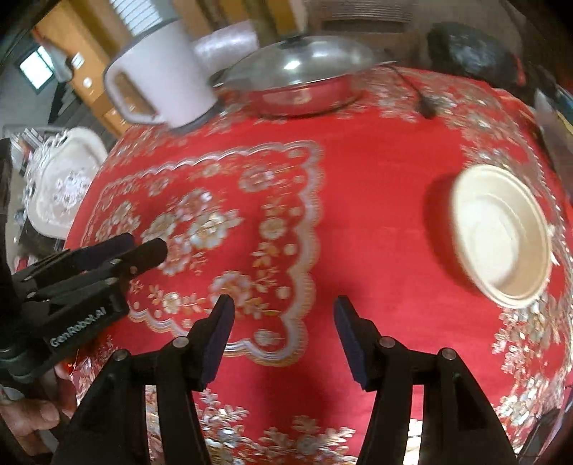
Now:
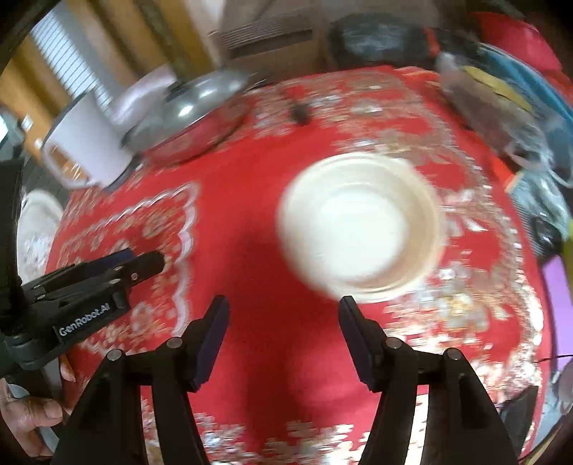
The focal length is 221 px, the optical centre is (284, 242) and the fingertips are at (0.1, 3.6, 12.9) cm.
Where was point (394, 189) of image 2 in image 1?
[518, 211]
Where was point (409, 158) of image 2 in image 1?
[526, 186]
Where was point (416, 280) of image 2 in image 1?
[534, 296]
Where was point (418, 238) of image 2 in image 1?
[530, 260]
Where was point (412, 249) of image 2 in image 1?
[522, 268]
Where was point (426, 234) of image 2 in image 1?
[540, 259]
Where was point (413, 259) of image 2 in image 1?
[529, 277]
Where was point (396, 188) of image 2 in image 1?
[520, 211]
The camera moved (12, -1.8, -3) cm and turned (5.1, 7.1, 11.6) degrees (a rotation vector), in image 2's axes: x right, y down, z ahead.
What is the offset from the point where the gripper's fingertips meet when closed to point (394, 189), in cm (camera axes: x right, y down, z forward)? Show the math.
Same point in image 1: (518, 211)
Lens distortion: too large to triangulate
Estimated depth ≈ 20.2 cm
Right of the camera ≈ 11.3 cm
Down from the camera ≈ -5.5 cm
Offset = (right, down, depth) - fingertips = (11.3, -5.5, 20.2) - (0.1, 3.6, 12.9) = (11.2, -9.1, 7.3) cm
If I closed now, would that point be between the fingertips? no
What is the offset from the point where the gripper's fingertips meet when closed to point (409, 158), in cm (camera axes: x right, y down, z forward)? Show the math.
Same point in image 1: (526, 186)
Lens distortion: too large to triangulate
Estimated depth ≈ 24.7 cm
Right of the camera ≈ 16.8 cm
Down from the camera ≈ -11.2 cm
Offset = (right, down, depth) - fingertips = (16.8, -11.2, 24.7) - (0.1, 3.6, 12.9) = (16.7, -14.8, 11.8) cm
If I closed now, would that point be between the fingertips? no
